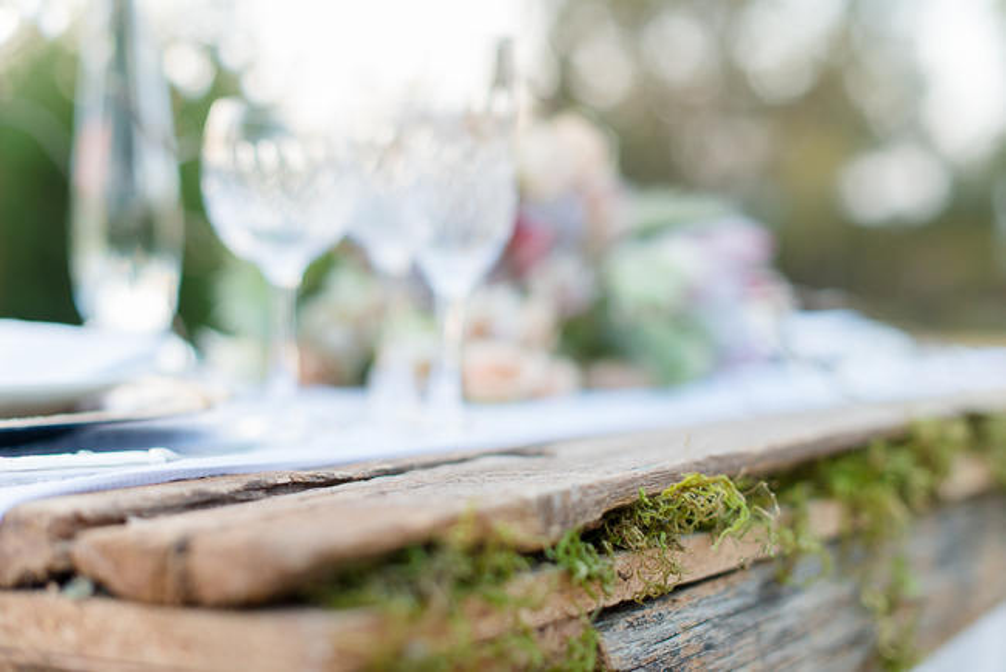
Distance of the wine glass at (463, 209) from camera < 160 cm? Yes.
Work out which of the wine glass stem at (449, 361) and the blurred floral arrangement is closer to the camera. wine glass stem
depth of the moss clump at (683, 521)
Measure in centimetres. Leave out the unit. 59.9
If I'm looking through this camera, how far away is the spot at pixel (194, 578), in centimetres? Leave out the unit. 47.8
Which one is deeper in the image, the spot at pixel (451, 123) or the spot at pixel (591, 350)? spot at pixel (591, 350)
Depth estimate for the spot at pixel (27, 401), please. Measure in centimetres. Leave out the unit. 65.2
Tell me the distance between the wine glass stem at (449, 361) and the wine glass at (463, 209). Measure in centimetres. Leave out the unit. 8.4
